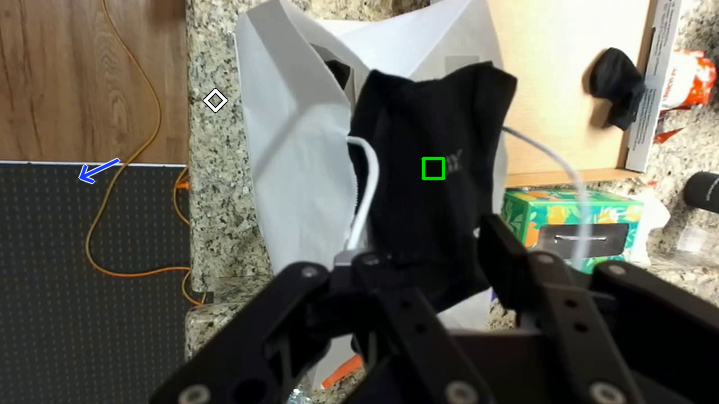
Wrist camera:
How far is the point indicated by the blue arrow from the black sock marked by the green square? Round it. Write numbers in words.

fifty-three inches

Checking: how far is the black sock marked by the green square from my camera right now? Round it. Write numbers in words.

seven inches

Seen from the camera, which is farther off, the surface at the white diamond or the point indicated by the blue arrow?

the point indicated by the blue arrow

